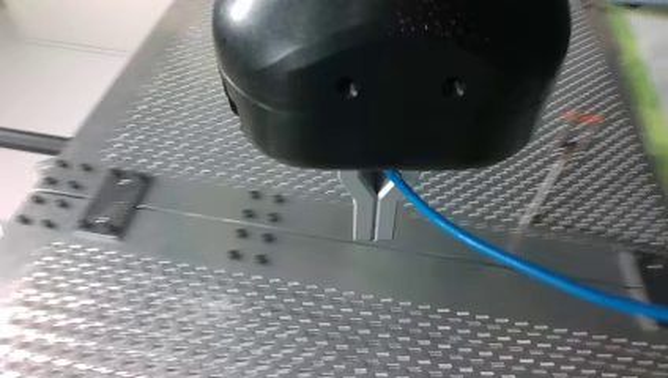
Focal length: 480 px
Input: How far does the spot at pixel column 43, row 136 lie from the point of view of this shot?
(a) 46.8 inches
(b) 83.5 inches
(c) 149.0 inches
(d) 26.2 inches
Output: d
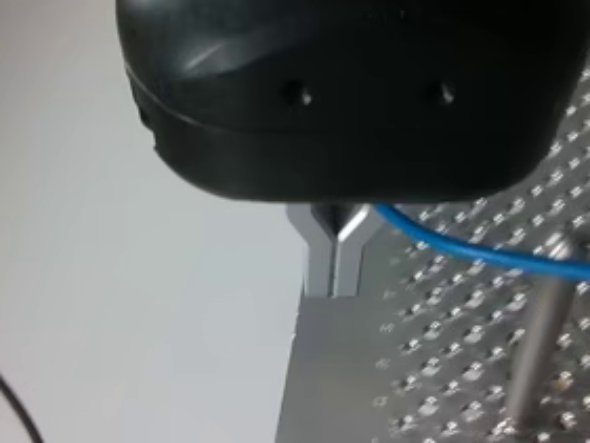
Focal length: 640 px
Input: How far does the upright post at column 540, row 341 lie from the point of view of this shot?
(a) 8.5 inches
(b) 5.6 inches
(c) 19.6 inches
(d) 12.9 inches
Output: a
